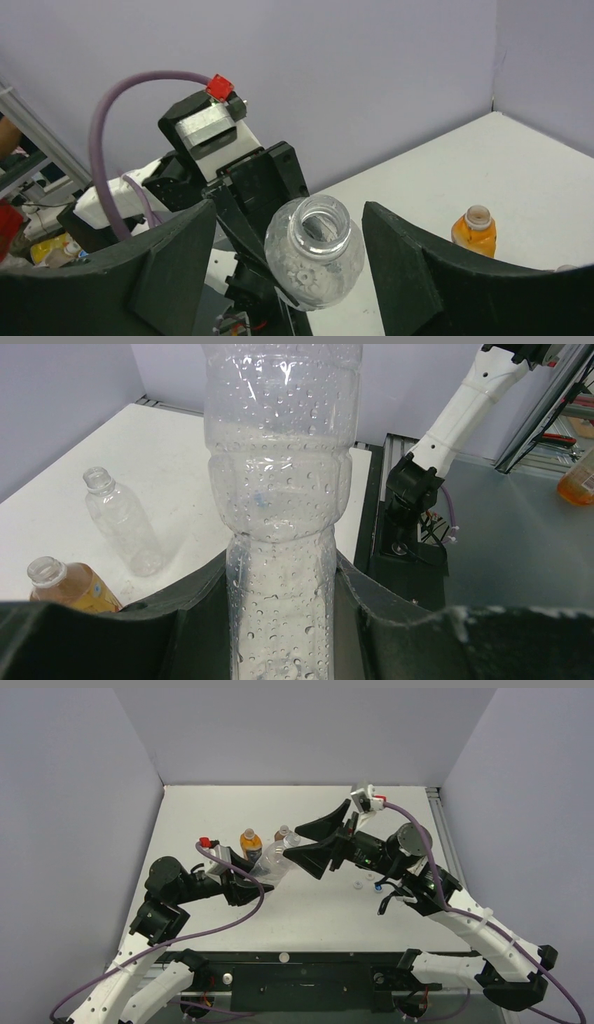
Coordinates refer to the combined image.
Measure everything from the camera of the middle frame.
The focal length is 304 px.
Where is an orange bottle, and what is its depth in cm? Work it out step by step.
Location: (70, 586)
Endpoints: (29, 576), (113, 594)
Span in pixels = sqrt((113 - 29)^2 + (594 - 576)^2) = 86 px
Real span ≈ 9.8 cm
Distance from the camera = focal length * real span / span in pixels = 304 * 9.8 / 86 = 34.6 cm
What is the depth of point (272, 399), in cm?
8.0
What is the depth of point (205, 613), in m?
0.083
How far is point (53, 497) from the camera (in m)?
0.613
